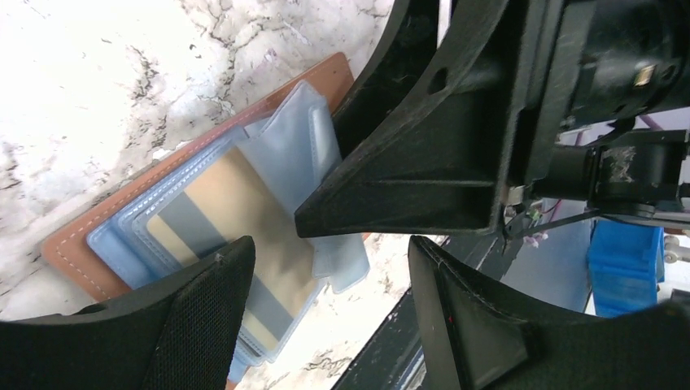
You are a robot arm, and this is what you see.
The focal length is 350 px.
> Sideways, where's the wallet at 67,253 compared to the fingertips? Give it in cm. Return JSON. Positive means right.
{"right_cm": -8.6}
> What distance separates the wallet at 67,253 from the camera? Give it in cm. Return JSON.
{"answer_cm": 11.6}
